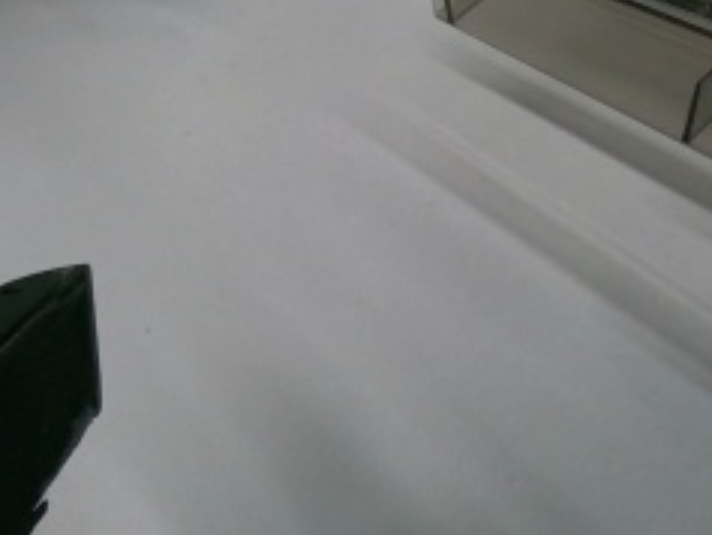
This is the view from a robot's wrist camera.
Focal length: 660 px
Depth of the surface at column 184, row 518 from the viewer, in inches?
5.8in
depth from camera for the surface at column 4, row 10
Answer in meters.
0.303m
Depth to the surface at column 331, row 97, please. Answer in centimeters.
21.9cm
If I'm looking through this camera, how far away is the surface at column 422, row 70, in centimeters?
21.7cm
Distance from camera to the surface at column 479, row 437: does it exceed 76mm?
yes
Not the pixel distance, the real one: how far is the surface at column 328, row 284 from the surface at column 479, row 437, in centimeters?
5.6cm
